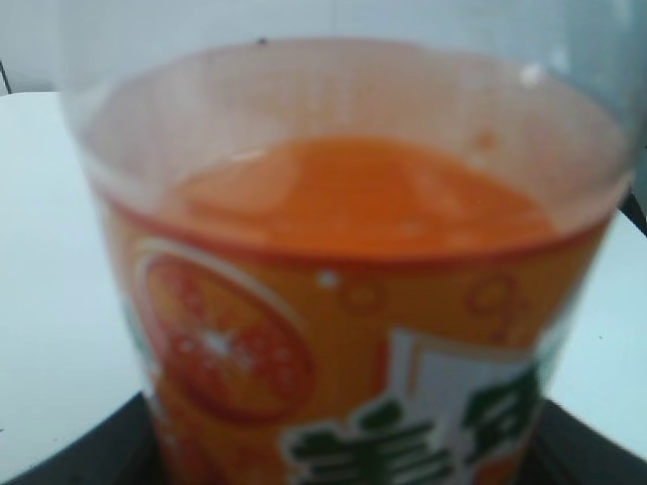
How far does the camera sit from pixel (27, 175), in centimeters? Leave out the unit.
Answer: 36.3
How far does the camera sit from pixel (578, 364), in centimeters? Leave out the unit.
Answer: 21.5
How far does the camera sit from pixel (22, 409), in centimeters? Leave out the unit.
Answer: 19.8
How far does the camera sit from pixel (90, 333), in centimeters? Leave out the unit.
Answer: 23.2
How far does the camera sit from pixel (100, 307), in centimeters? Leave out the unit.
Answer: 24.7
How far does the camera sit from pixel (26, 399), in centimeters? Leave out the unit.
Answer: 20.2
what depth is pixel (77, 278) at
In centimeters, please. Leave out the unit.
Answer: 26.6
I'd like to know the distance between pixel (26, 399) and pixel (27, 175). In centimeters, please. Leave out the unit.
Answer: 21.4
